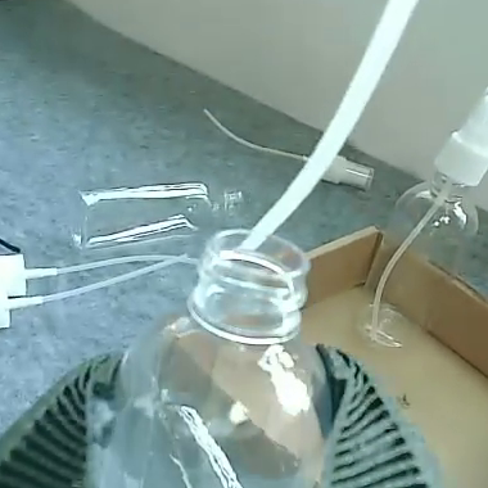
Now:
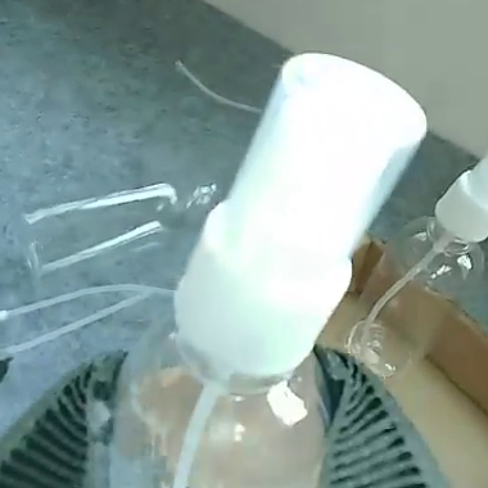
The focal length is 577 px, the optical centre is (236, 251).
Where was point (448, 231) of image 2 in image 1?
[447, 180]
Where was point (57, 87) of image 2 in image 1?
[99, 130]
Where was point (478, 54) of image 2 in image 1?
[456, 110]
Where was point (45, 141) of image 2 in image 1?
[89, 164]
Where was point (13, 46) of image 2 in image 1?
[63, 101]
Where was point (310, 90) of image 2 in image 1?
out of view
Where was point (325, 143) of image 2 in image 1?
out of view
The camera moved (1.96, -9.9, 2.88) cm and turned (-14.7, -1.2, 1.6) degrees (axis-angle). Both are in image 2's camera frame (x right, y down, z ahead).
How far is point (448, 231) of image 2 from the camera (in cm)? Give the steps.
Same point in image 1: (447, 180)
Lens distortion: small
With the camera's turn undone = (447, 180) rotated by (14.7, 1.2, -1.6) degrees = (472, 13)
Parallax in y = 13 - 231 = -218 px
Pixels from centre = 13 - 251 = -238 px
Depth = (focal length * move down - pixels from centre * move ahead) / parallax = (577 * (-9.9) - (-238) * 2.88) / (-218) = (-5712.3 - (-685.44)) / (-218) = -5026.86 / (-218) = 23.1 cm
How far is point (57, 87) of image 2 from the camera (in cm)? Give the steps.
Same point in image 1: (99, 130)
Lens distortion: small
With the camera's turn undone = (99, 130) rotated by (14.7, 1.2, -1.6) degrees = (94, -32)
Parallax in y = -32 - 87 = -119 px
Pixels from centre = -32 - 251 = -283 px
Depth = (focal length * move down - pixels from centre * move ahead) / parallax = (577 * (-9.9) - (-283) * 2.88) / (-119) = (-5712.3 - (-815.04)) / (-119) = -4897.26 / (-119) = 41.2 cm
